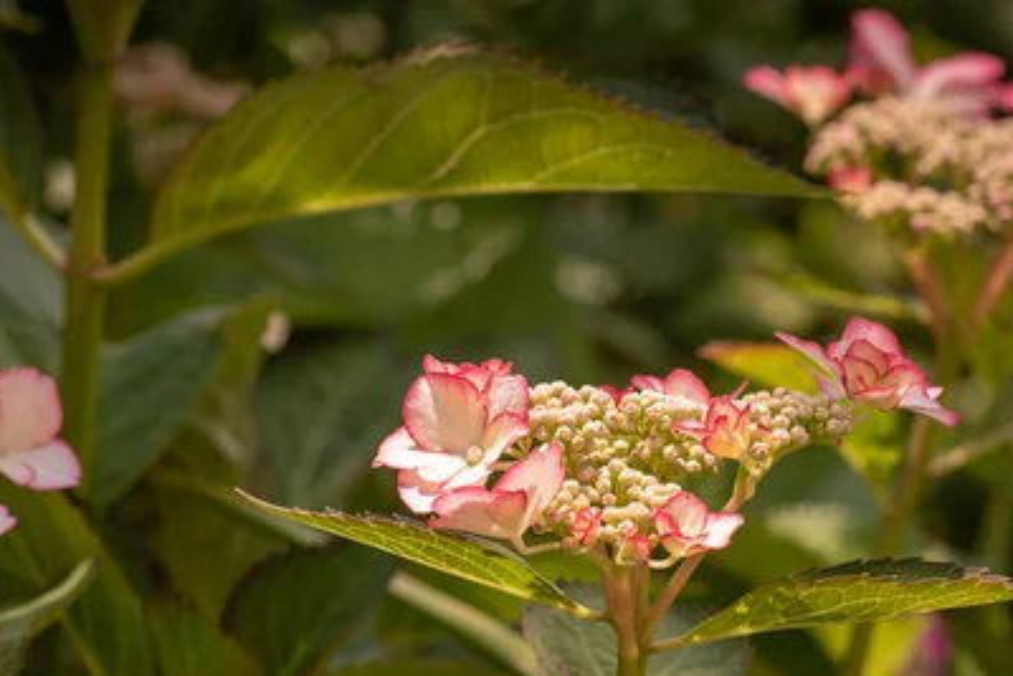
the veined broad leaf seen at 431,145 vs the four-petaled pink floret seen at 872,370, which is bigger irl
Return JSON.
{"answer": "veined broad leaf"}

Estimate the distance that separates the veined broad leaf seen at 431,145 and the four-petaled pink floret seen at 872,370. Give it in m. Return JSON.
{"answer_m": 0.112}

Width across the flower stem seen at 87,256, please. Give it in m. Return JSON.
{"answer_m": 0.007}

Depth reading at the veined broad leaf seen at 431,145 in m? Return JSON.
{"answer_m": 0.470}

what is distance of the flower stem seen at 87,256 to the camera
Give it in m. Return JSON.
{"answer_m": 0.488}

